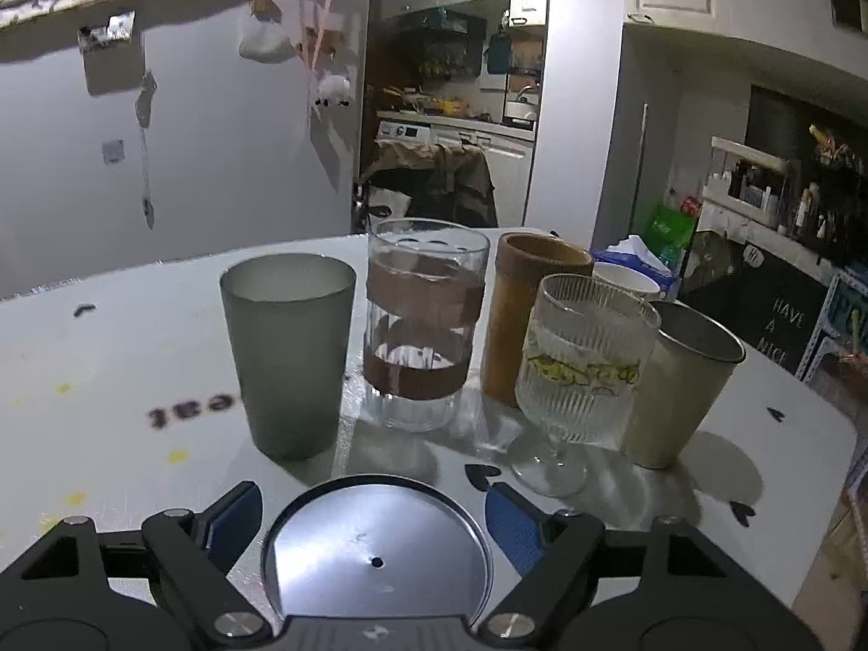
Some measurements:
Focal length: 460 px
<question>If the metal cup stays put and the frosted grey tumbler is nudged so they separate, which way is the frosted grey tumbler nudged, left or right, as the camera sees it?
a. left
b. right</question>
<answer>a. left</answer>
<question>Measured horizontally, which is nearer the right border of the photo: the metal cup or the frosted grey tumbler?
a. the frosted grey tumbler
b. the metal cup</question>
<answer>b. the metal cup</answer>
